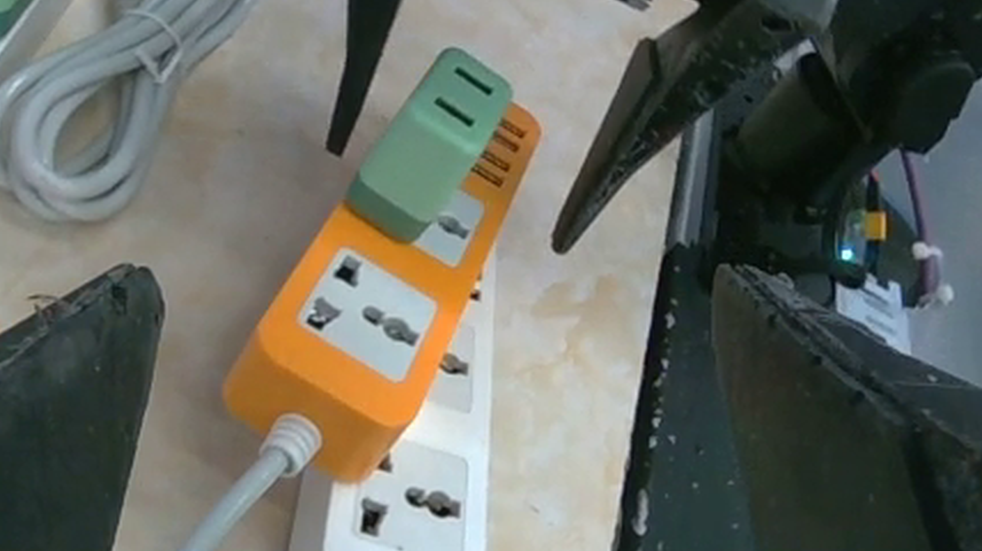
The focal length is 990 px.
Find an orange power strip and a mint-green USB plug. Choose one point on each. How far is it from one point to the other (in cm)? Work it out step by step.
Orange power strip: at (372, 311), depth ≈ 28.1 cm
Mint-green USB plug: at (434, 141), depth ≈ 27.6 cm
Offset in the image plane ≈ 5.1 cm
Depth offset = 28.1 - 27.6 = 0.5 cm
Distance = √(offset in the image plane² + depth offset²) = √(5.1² + 0.5²) = 5.1 cm
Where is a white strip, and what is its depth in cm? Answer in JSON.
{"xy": [418, 508], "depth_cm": 28.4}
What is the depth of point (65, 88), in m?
0.325
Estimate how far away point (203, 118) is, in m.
0.389
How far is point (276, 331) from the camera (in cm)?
26.0
